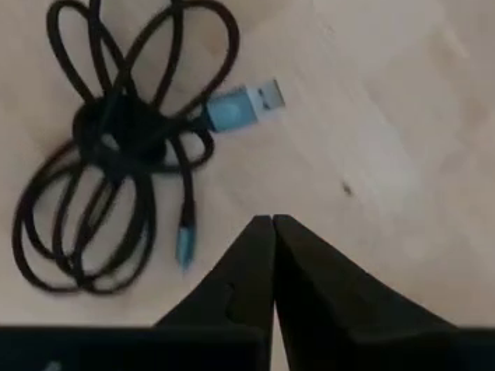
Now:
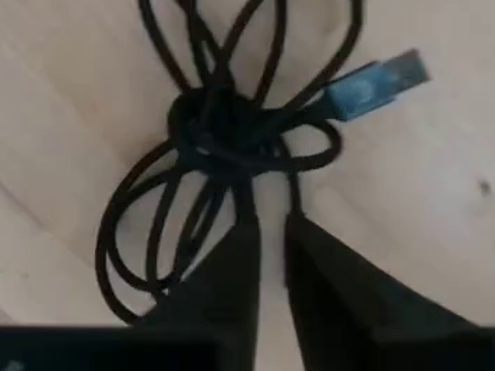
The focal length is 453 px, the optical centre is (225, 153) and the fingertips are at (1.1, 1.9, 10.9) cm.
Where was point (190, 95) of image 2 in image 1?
[92, 105]
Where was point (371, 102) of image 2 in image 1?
[238, 122]
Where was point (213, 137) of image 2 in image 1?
[113, 138]
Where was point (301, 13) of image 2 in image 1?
[195, 34]
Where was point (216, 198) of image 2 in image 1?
[112, 189]
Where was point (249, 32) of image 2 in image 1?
[149, 48]
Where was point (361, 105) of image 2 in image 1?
[230, 123]
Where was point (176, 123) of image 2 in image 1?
[79, 127]
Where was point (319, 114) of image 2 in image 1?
[201, 125]
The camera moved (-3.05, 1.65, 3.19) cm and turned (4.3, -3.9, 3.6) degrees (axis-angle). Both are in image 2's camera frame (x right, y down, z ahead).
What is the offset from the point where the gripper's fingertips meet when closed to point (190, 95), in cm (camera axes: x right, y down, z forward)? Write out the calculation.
In image 1: (92, 105)
Lens distortion: small
Corrected for the turn = (92, 105) rotated by (-4.3, 3.9, -3.6) degrees = (124, 147)
Shift in x = 124 − 190 = -66 px
Pixels from centre = 124 − 225 = -101 px
Depth = (focal length × move right − pixels from centre × move ahead) ÷ shift = (453 × (-3.05) − (-101) × 3.19) ÷ (-66) = (-1381.65 − (-322.19)) ÷ (-66) = -1059.46 ÷ (-66) = 16.1 cm
Right of the camera = (x − centre x) × depth ÷ focal length = (190 − 225) × 16.1 ÷ 453 = -1.2 cm
Down from the camera = (y − centre y) × depth ÷ focal length = (95 − 153) × 16.1 ÷ 453 = -2.1 cm
From the fingertips = (right, down, depth) − fingertips = (-1.2, -2.1, 16.1) − (1.1, 1.9, 10.9) = (-2.3, -4.0, 5.2) cm
Between the fingers? no
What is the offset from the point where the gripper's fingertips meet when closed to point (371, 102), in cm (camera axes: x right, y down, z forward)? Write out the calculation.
In image 1: (238, 122)
Lens distortion: small
Corrected for the turn = (238, 122) rotated by (-4.3, 3.9, -3.6) degrees = (268, 154)
Shift in x = 268 − 371 = -103 px
Pixels from centre = 268 − 225 = 43 px
Depth = (focal length × move right − pixels from centre × move ahead) ÷ shift = (453 × (-3.05) − 43 × 3.19) ÷ (-103) = (-1381.65 − 137.17) ÷ (-103) = -1518.82 ÷ (-103) = 14.7 cm
Right of the camera = (x − centre x) × depth ÷ focal length = (371 − 225) × 14.7 ÷ 453 = 4.7 cm
Down from the camera = (y − centre y) × depth ÷ focal length = (102 − 153) × 14.7 ÷ 453 = -1.7 cm
From the fingertips = (right, down, depth) − fingertips = (4.7, -1.7, 14.7) − (1.1, 1.9, 10.9) = (3.6, -3.6, 3.8) cm
Between the fingers? no
